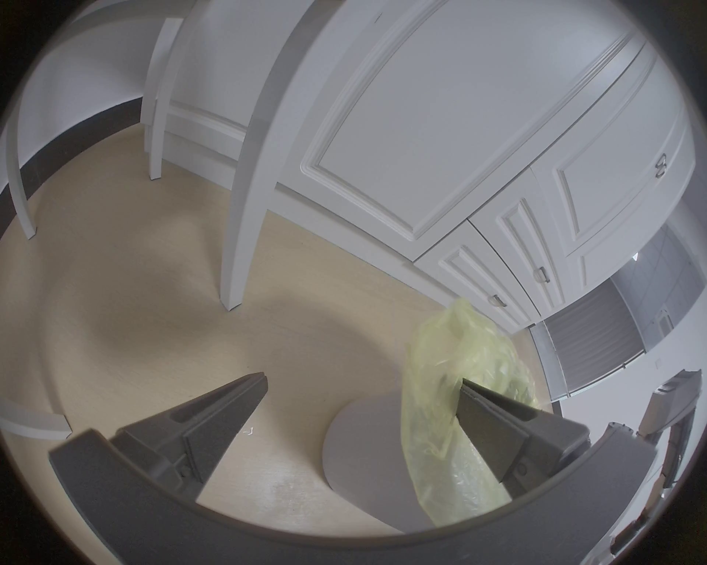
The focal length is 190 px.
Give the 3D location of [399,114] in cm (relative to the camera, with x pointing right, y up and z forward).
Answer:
(7.6, 28.2, 24.8)

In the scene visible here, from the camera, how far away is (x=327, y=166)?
33.2cm

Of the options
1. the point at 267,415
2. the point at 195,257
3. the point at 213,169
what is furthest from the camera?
the point at 213,169

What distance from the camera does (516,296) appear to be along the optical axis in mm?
570

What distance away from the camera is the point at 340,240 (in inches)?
18.92

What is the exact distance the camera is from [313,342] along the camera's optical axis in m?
0.319

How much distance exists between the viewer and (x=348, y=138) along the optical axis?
0.948ft

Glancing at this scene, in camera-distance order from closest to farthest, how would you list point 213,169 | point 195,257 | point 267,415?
point 267,415 → point 195,257 → point 213,169

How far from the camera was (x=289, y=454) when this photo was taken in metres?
0.199

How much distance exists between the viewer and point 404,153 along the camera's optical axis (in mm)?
301

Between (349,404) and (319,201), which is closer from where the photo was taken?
(349,404)

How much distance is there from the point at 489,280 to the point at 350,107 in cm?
58.8

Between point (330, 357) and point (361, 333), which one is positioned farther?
point (361, 333)

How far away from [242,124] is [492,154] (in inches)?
18.78

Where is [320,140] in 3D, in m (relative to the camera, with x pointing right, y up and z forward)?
(-0.060, 0.260, 0.293)

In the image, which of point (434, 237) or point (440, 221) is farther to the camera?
point (434, 237)

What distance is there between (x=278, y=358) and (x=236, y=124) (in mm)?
433

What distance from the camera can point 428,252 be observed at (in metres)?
0.472

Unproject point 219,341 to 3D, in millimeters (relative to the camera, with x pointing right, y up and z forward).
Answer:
(-192, -83, 232)

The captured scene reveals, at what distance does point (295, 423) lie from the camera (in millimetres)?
230

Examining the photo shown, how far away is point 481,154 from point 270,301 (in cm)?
47.4

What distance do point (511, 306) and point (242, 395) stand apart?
87.5 centimetres

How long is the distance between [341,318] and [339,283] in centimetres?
8.8
